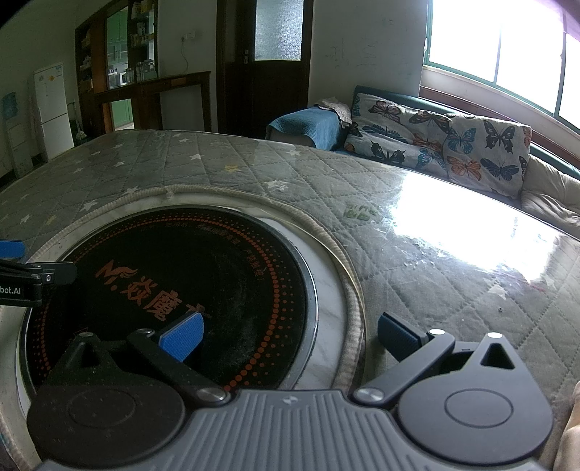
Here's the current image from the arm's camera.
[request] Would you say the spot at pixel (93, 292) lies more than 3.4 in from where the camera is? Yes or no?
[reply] Yes
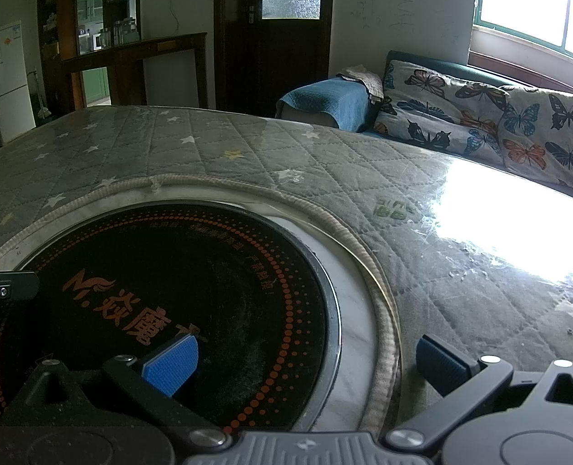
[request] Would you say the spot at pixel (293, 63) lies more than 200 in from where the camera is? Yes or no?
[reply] No
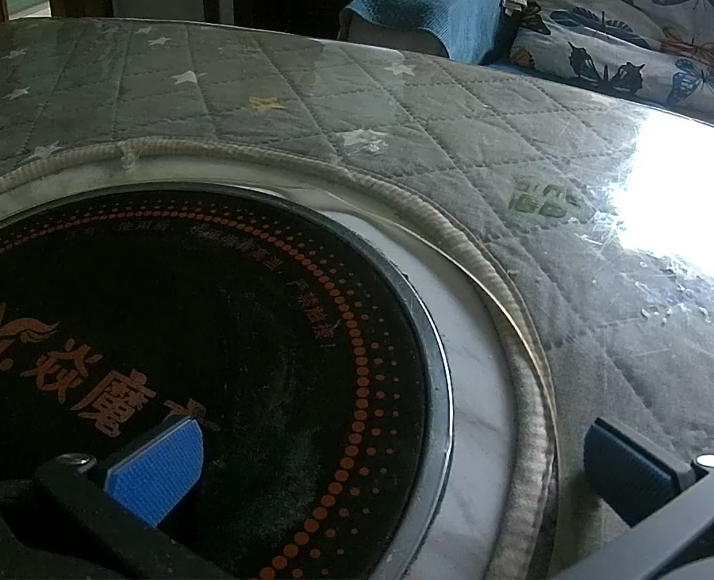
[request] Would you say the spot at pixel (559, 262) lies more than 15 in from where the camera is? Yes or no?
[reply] No
